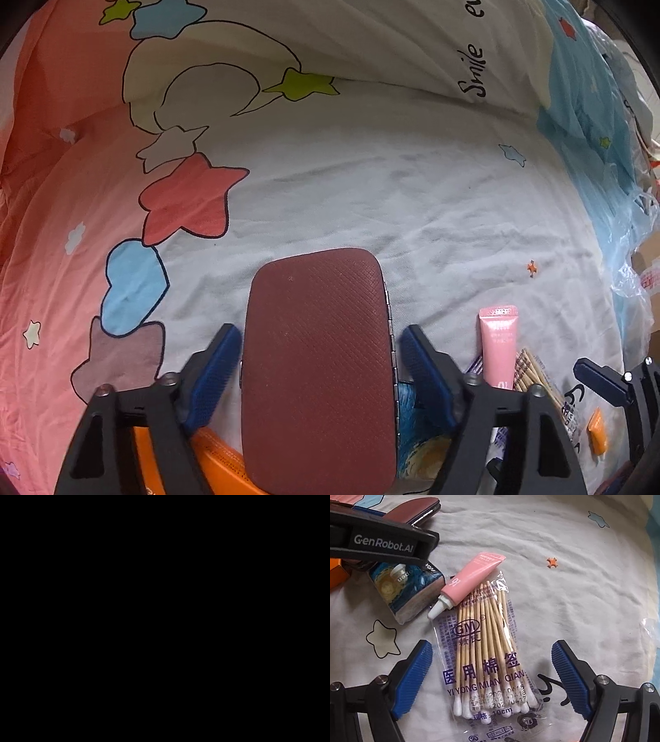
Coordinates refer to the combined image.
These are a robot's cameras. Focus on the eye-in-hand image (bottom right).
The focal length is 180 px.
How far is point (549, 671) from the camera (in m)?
0.119
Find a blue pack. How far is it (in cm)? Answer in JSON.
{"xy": [406, 588], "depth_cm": 11.3}
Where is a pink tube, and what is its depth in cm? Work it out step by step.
Location: (470, 580)
Opposite edges: (455, 575), (470, 592)
Span in the image = sqrt((470 - 455)^2 + (592 - 575)^2) = 23 px
True span ≈ 1.6 cm
Distance = focal length * true span / span in the image = 180 * 1.6 / 23 = 12.5 cm
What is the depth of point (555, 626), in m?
0.134
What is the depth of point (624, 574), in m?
0.163
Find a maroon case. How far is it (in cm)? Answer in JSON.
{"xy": [421, 509], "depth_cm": 13.9}
